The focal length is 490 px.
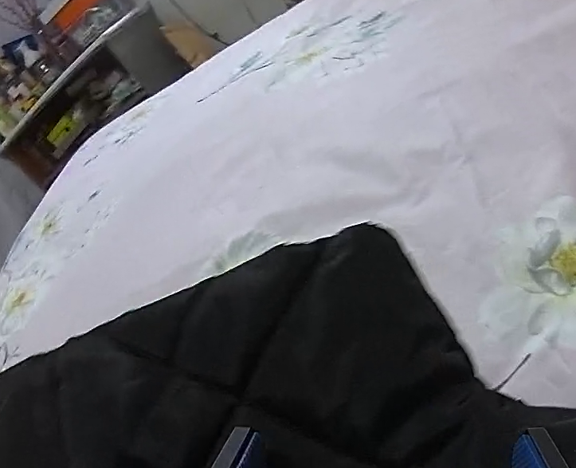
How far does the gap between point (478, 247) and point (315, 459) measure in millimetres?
154

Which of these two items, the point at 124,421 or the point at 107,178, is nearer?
the point at 124,421

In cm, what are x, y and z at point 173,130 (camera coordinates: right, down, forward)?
(-19.2, -17.3, 78.6)

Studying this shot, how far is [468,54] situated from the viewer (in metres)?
0.401

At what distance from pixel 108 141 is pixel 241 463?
1.057 m

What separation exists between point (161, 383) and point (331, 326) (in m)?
0.076

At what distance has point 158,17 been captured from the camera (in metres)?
1.748

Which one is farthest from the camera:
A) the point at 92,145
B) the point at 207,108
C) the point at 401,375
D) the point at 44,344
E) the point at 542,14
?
the point at 92,145

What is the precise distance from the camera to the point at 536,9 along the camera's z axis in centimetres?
39.4

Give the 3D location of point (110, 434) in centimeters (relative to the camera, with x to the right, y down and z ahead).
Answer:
(-7.9, 8.1, 18.7)

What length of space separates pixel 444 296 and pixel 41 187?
1.870 m

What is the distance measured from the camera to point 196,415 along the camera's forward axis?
0.182m

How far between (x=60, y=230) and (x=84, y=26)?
1212 millimetres

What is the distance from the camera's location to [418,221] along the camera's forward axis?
0.301 meters

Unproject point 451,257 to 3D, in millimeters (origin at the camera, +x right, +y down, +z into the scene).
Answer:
(92, 12, 266)

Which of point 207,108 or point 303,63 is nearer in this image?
point 303,63

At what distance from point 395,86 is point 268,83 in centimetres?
27.6

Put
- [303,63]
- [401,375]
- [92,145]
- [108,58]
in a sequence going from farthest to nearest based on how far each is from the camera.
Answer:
[108,58] > [92,145] > [303,63] > [401,375]

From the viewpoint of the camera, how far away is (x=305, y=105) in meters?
0.536

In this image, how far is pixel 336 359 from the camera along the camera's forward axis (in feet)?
0.588

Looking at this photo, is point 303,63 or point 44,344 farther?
point 303,63

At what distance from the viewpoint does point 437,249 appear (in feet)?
0.902

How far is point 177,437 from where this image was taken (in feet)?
0.585
